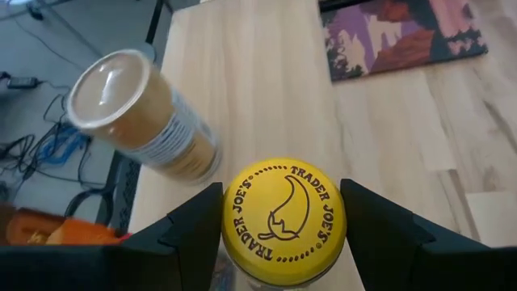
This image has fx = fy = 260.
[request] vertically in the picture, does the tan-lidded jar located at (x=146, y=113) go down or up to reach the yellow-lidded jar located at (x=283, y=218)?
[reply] down
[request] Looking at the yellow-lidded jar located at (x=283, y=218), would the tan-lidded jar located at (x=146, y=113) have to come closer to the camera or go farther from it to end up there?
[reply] closer
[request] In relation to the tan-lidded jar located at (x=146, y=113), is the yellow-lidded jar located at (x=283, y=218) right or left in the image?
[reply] right
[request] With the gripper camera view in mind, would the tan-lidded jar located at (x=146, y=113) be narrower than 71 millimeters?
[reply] yep
